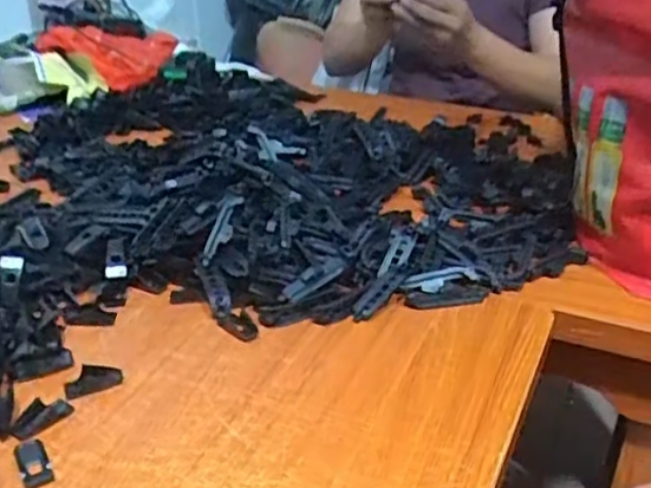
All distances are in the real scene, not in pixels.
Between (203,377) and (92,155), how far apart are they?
16.17 inches

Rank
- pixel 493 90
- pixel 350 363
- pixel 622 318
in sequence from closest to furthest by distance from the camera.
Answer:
pixel 350 363 → pixel 622 318 → pixel 493 90

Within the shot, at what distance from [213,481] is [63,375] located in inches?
6.29

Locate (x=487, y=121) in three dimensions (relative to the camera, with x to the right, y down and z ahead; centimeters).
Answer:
(23.8, -18.1, 108.1)

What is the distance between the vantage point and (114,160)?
848 mm

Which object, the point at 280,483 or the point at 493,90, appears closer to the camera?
the point at 280,483

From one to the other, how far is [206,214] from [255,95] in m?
0.46

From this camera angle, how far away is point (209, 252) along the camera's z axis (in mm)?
651

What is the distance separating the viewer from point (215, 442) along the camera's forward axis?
499 millimetres

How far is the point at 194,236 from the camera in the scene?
675 mm

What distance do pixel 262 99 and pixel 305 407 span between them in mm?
638

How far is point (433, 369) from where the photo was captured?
568 millimetres

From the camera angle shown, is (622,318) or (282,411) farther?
(622,318)

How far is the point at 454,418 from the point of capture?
518mm

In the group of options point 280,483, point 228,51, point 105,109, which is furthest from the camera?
point 228,51

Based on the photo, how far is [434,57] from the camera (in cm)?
121.9

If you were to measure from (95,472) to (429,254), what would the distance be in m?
0.34

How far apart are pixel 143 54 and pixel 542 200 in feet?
2.24

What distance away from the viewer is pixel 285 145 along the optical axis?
0.82 metres

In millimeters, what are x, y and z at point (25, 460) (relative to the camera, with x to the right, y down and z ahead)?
(-197, 142, 483)

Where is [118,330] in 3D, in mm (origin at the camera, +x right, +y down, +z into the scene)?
(-172, 72, 613)

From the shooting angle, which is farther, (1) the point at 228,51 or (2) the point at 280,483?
(1) the point at 228,51

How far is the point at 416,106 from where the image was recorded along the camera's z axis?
3.745 feet
